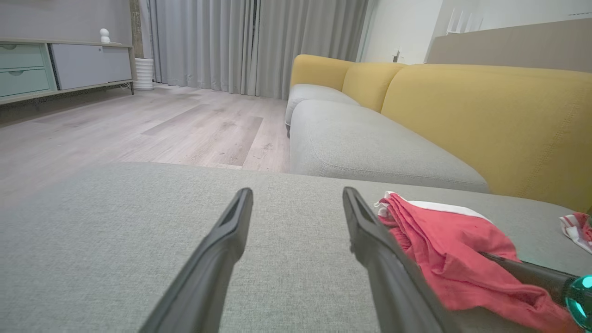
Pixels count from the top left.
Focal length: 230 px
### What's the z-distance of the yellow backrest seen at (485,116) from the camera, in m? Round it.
0.7

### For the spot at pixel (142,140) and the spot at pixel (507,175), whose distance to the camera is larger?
spot at pixel (142,140)

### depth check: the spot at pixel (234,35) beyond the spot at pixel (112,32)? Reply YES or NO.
YES

